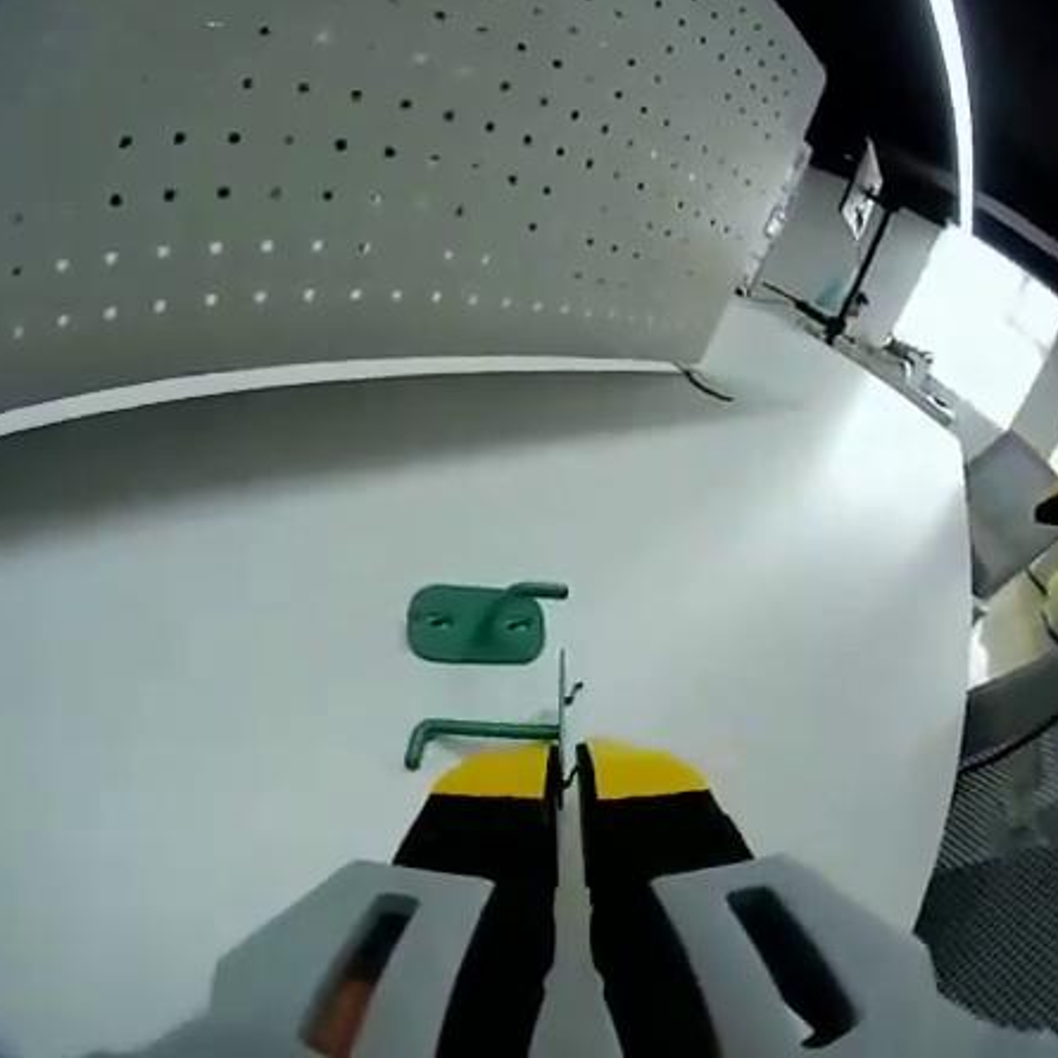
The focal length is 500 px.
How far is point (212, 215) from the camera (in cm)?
15.3
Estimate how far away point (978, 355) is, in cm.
356.3
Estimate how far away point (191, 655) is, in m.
0.112
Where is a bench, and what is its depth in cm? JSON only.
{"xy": [153, 631], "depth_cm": 11.1}
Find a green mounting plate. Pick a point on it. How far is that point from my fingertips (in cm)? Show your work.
Where the fingertips would meet: at (551, 699), depth: about 12.4 cm
Green mounting plate: at (483, 619), depth: about 15.4 cm
Ahead = object depth - fingertip depth = 15.4 - 12.4 = 3.0 cm
Right of the fingertips: about -2.2 cm
Down from the fingertips: about -1.5 cm
Distance = sqrt(ahead^2 + right^2 + down^2) = sqrt(3.0^2 + (-2.2)^2 + (-1.5)^2) = 4.0 cm
